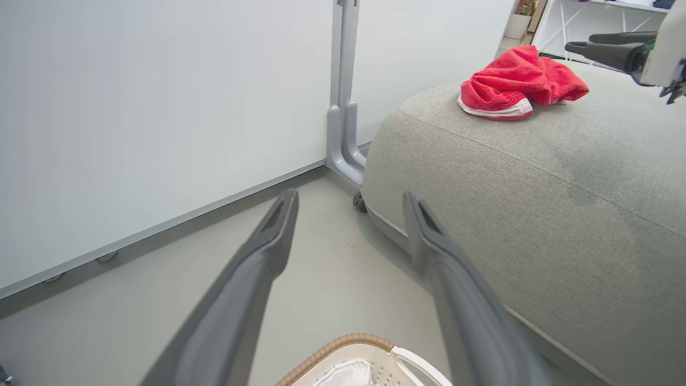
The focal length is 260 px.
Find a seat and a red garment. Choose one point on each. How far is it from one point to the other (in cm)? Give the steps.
Seat: pixel (536, 187), depth ~ 32.9 cm
Red garment: pixel (509, 80), depth ~ 38.0 cm
Gap across the image ~ 15.8 cm
Depth gap = 38.0 - 32.9 = 5.1 cm
Total distance = sqrt(gap across the image**2 + depth gap**2) = sqrt(15.8**2 + 5.1**2) = 16.6 cm
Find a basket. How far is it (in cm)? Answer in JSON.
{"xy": [343, 340], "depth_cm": 31.4}
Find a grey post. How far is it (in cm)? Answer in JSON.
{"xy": [343, 80], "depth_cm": 68.3}
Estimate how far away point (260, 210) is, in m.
0.686
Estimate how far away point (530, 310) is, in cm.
36.7
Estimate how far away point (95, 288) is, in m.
0.482
